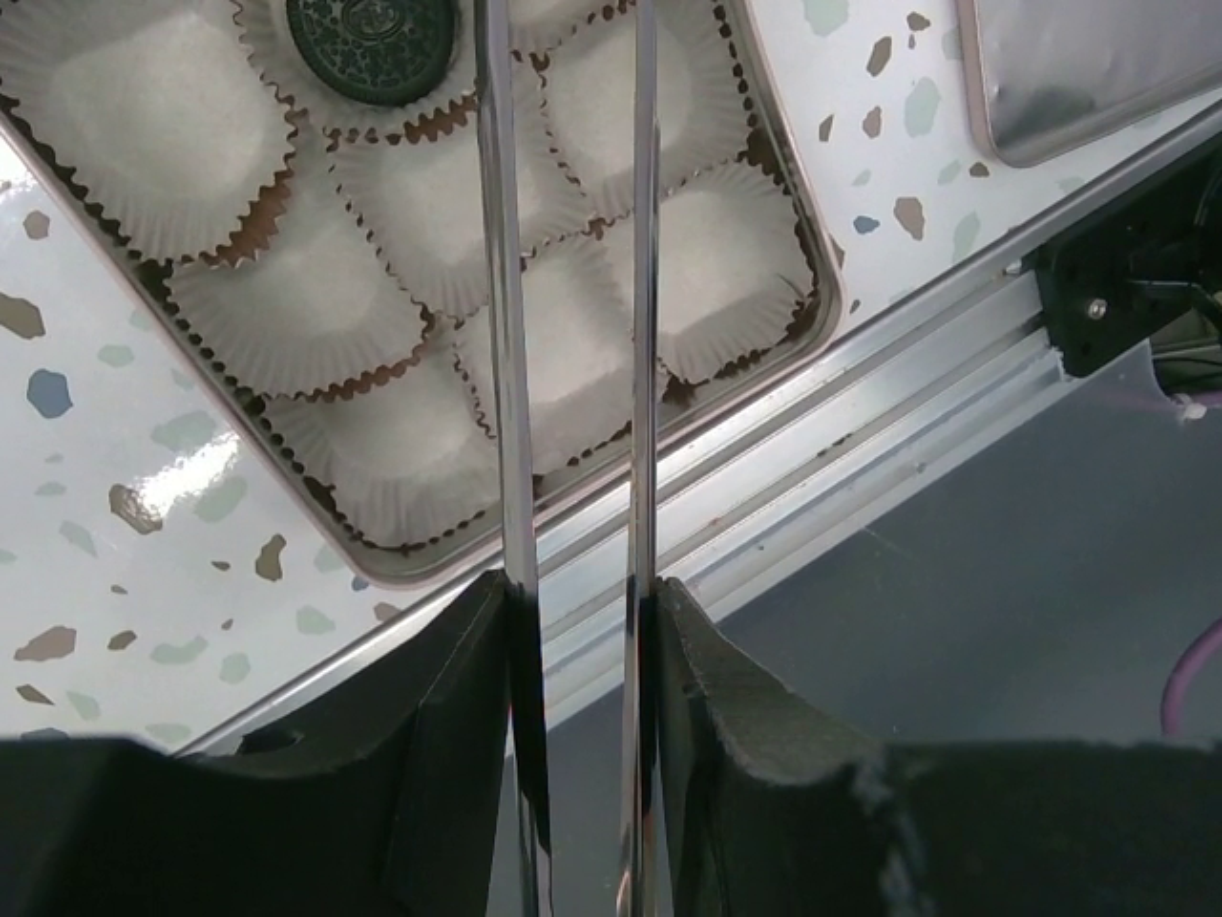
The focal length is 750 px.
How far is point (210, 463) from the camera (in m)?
0.258
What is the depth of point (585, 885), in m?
0.383
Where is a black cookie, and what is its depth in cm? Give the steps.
Pixel: (384, 52)
Endpoints: (302, 53), (451, 53)
Size in pixels = 451 - 302 = 149 px
Real size ≈ 4.1 cm
Depth = focal length · real size / size in pixels = 750 · 4.1 / 149 = 20.6 cm
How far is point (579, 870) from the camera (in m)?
0.378
